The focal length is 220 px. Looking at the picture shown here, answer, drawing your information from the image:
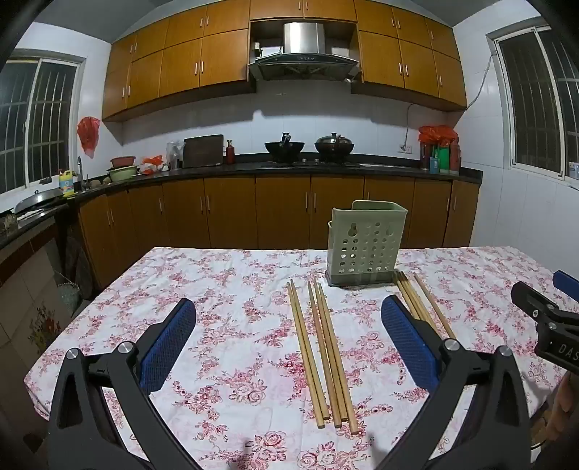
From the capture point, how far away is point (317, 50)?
1.378 meters

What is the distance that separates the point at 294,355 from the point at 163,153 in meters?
2.417

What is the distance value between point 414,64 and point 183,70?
2.016 meters

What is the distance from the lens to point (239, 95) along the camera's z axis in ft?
5.921

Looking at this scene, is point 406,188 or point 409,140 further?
point 409,140

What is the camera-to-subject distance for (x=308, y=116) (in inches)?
73.45

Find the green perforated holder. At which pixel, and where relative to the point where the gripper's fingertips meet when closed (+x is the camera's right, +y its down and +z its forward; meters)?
(366,246), offset (0.134, -0.015, 0.241)

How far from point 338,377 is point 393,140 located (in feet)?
7.339

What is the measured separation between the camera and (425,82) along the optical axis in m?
1.348

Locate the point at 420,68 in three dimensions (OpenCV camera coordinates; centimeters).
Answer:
(117.1, -148.1, 129.8)

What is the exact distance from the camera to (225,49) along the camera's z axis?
1317 millimetres

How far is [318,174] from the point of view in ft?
4.888

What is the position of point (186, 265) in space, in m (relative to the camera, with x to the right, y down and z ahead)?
(-0.231, 0.070, 0.465)

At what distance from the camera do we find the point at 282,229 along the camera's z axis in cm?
162.8

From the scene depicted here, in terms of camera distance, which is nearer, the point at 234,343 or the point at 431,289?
the point at 234,343

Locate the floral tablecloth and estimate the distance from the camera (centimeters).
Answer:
[224,289], 38.6 centimeters

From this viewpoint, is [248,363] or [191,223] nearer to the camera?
[248,363]

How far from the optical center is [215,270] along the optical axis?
0.454 m

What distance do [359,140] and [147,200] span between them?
197.2 cm
